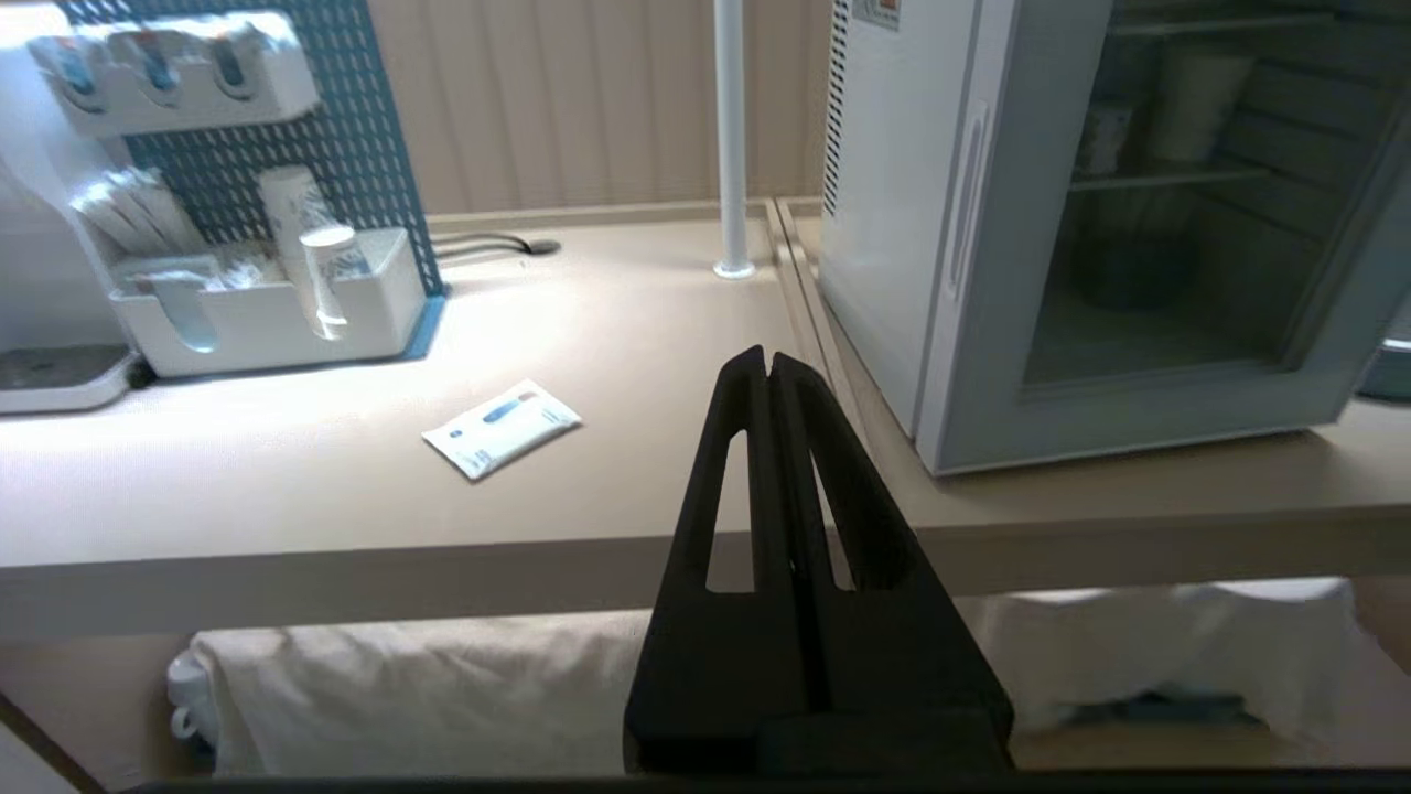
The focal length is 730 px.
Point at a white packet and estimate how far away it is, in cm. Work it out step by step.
Pixel: (512, 422)
Endpoints: (447, 457), (557, 400)
Size in the image = sqrt((557 - 447)^2 + (457 - 400)^2) = 124 px
Real size ≈ 11.8 cm
Depth = focal length * real size / size in the image = 730 * 11.8 / 124 = 69.5 cm
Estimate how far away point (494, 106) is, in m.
1.042
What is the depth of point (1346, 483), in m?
0.597
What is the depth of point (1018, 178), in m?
0.463
